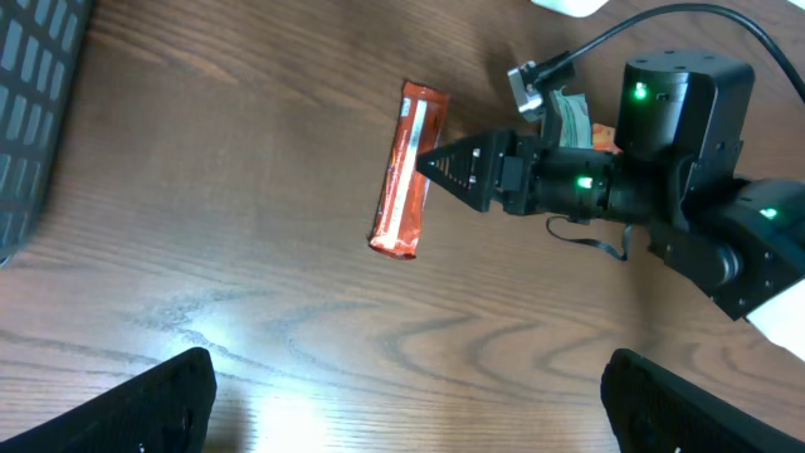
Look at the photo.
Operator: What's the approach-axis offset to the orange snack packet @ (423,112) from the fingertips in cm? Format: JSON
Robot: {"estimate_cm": 36.6}
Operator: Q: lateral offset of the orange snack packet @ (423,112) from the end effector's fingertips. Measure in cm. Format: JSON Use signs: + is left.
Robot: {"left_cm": -1.8}
